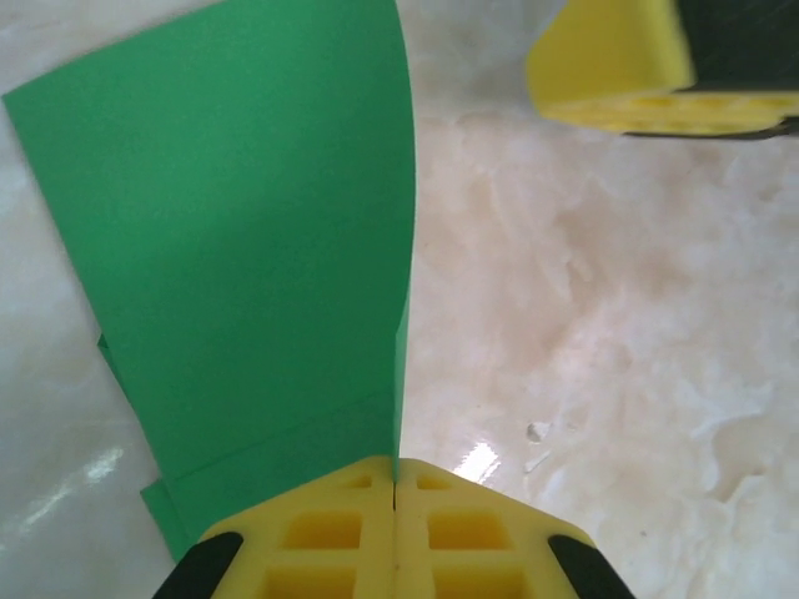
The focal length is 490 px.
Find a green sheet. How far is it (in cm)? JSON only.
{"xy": [220, 156], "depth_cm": 13.4}
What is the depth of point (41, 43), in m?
0.123
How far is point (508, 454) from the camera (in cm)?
15.6
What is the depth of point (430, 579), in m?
0.055
